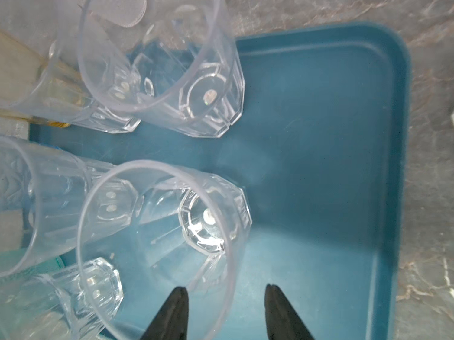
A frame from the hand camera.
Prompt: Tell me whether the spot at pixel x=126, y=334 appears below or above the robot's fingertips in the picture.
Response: The spot at pixel x=126, y=334 appears below the robot's fingertips in the picture.

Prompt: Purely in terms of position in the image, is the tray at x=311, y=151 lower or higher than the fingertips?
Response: The tray at x=311, y=151 is higher in the image.

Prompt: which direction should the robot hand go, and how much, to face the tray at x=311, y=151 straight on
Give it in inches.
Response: Go 2.7 inches to the right and 1.4 inches up.

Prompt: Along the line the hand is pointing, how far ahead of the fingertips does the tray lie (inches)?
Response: About 3.4 inches along the axis.

